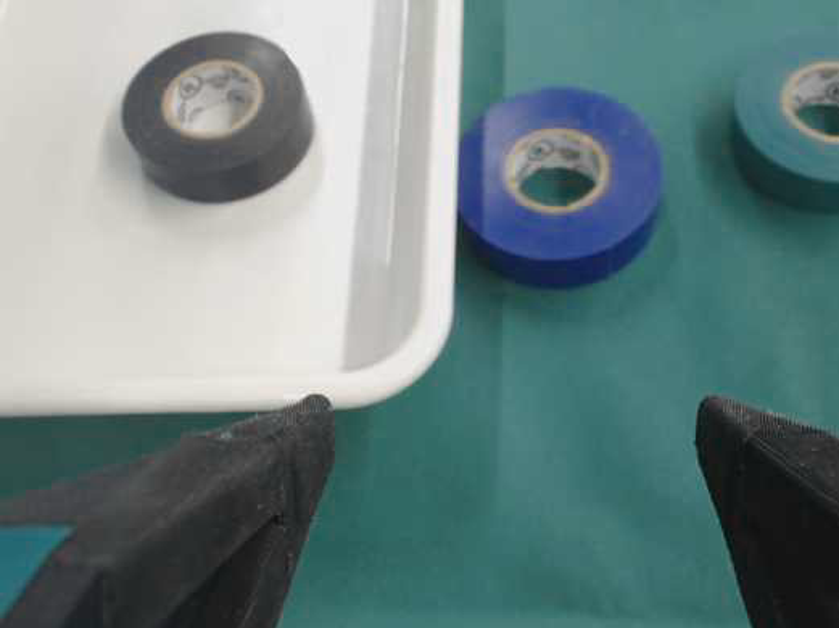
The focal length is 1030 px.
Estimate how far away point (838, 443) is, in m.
0.133
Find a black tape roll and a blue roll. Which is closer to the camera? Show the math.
Black tape roll: pixel (216, 111), depth: about 39.3 cm
Blue roll: pixel (545, 245), depth: about 34.3 cm
Depths: 34.3 < 39.3
Answer: blue roll
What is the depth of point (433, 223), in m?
0.319
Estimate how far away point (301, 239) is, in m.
0.369
